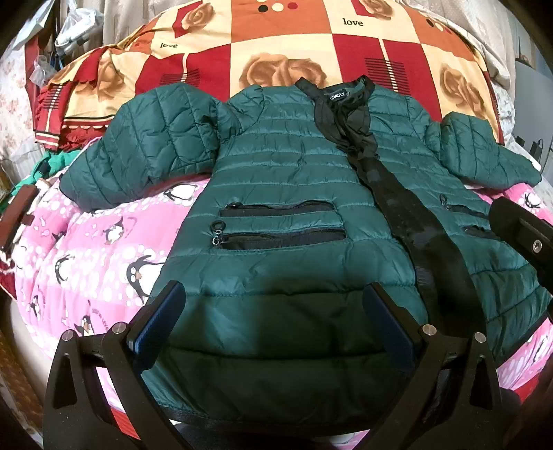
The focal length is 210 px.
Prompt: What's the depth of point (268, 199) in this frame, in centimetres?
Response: 21.8cm

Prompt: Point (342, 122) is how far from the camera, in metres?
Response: 0.357m

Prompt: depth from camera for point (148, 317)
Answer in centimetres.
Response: 7.5cm

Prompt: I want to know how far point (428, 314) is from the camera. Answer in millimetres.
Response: 104mm

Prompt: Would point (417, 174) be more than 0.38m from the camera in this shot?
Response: No

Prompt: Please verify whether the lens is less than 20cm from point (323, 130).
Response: No

